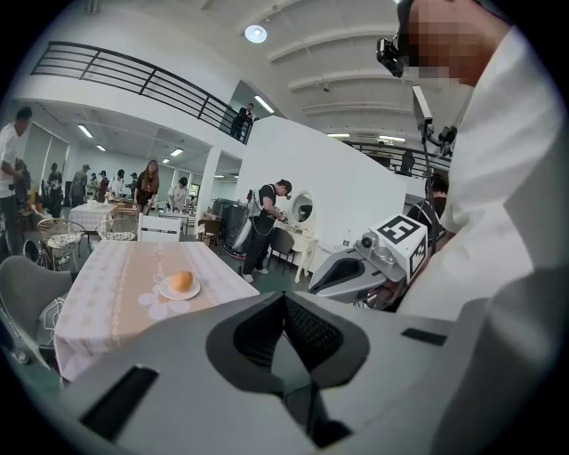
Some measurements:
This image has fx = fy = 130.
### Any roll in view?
Yes.

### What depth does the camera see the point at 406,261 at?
13 centimetres.

